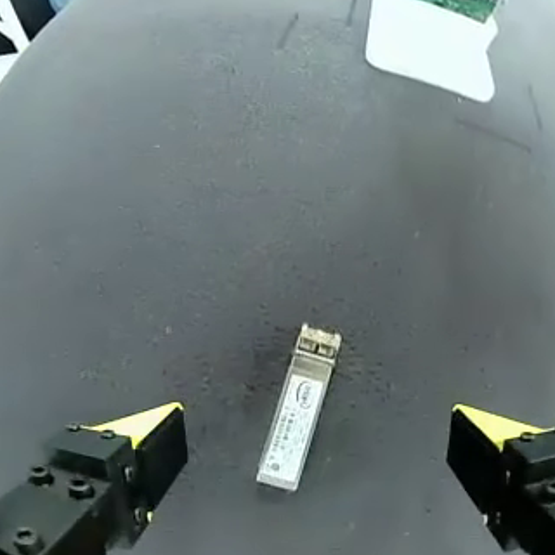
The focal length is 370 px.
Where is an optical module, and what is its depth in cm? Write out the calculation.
Location: (302, 408)
Opposite edges: (278, 402), (320, 415)
Apparent size = sqrt((320 - 278)**2 + (415 - 402)**2) = 44 px
True size ~ 1.4 cm
Distance from the camera = focal length * true size / apparent size = 370 * 1.4 / 44 = 11.8 cm
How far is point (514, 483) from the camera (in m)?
0.063
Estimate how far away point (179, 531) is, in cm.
10.1
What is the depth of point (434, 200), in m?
0.155
